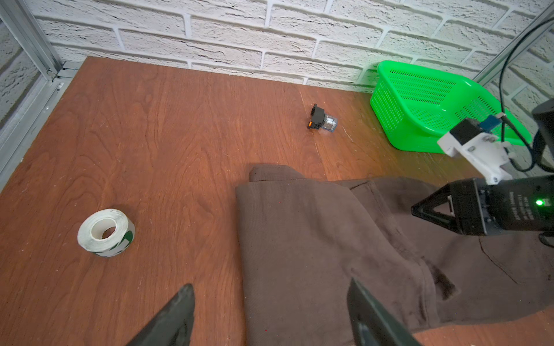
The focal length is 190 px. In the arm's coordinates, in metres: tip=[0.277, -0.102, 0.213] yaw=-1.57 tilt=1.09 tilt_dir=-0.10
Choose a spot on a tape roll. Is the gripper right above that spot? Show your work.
Tape roll: pixel (106, 219)
Going straight down, the gripper lands at: (240, 313)
Error right in the image ~ -0.188 m
Error up in the image ~ 0.097 m
Image right, in the arm's axes = (cos(yaw), sin(yaw)) = (cos(-1.57), sin(-1.57)) = (0.001, -1.000)
Image up, in the arm's axes = (-sin(yaw), cos(yaw)) = (1.000, 0.001)
Move = error right * image right + error up * image up = -0.188 * (0.001, -1.000) + 0.097 * (1.000, 0.001) = (0.097, 0.188) m
Target = tip + move = (0.277, -0.102) + (0.097, 0.188) = (0.374, 0.086) m
Length of the move = sqrt(0.097**2 + 0.188**2) = 0.212 m
Lined up (within 0.02 m)? 0.212 >= 0.02, so no
